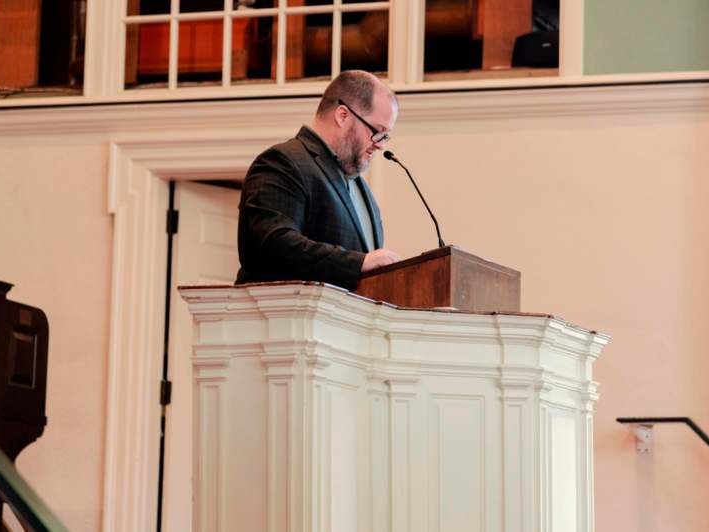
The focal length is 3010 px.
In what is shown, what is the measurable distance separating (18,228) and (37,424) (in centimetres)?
321

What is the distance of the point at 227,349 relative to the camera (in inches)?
295

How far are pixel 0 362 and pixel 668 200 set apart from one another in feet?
12.2

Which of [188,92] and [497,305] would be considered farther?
[188,92]

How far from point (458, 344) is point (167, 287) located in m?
6.81

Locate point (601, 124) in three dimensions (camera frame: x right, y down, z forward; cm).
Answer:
(114, -65, 1387)

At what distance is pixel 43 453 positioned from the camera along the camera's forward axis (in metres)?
14.3

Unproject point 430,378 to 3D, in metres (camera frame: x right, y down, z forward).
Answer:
(0.20, 0.30, 7.96)

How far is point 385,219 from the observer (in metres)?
14.2

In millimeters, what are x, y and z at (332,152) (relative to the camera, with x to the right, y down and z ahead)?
(-66, -341, 9029)

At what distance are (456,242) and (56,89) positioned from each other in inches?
97.5

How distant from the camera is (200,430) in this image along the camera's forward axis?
7.45 meters

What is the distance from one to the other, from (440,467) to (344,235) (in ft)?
3.61

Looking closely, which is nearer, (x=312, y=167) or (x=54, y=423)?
(x=312, y=167)

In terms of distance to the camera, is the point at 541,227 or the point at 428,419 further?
the point at 541,227

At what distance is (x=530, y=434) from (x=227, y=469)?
101 cm

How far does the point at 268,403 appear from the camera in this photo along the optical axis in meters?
7.38

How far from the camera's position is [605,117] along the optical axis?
13873mm

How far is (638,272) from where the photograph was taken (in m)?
13.6

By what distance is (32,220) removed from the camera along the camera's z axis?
14786 mm

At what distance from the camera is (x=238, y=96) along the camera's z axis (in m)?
14.6
